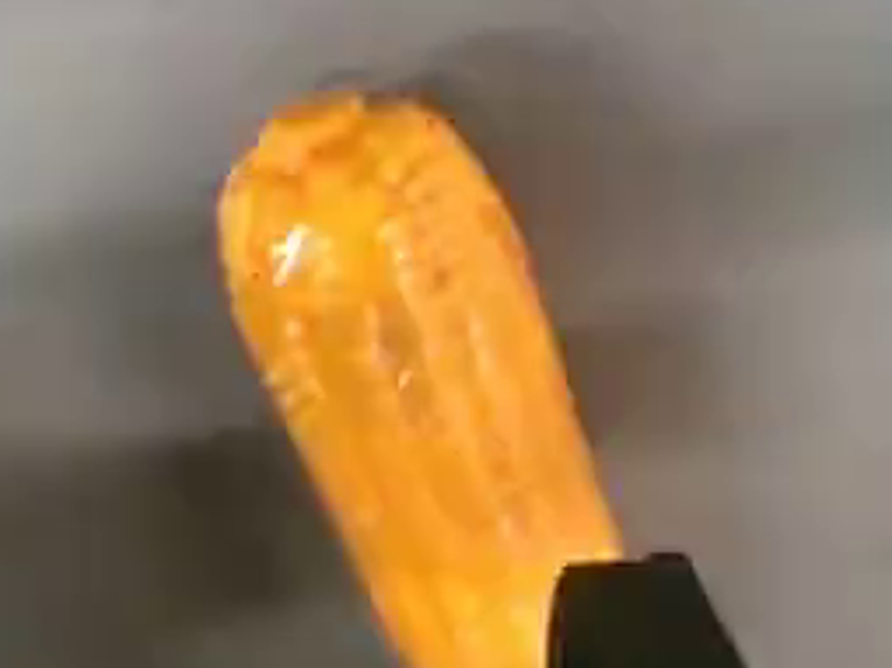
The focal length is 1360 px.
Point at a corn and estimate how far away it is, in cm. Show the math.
Location: (393, 323)
Endpoints: (322, 492), (564, 374)
Span in the image = √((564 − 322)² + (492 − 374)²) = 269 px
Actual span ≈ 4.3 cm
Distance from the camera = focal length × actual span / span in the image = 1360 × 4.3 / 269 = 21.7 cm
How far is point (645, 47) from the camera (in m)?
0.222
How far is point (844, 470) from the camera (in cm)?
23.9
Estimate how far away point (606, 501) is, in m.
0.250
